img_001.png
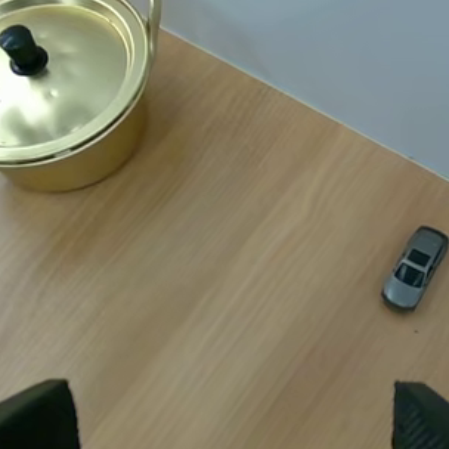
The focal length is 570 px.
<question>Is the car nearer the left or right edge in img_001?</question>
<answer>right</answer>
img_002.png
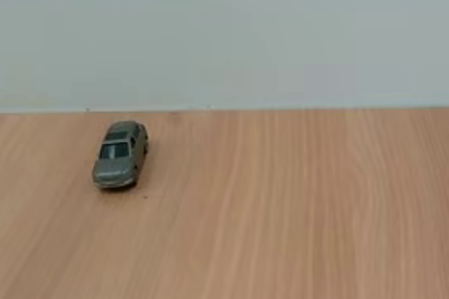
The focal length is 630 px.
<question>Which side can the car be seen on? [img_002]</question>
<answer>left</answer>
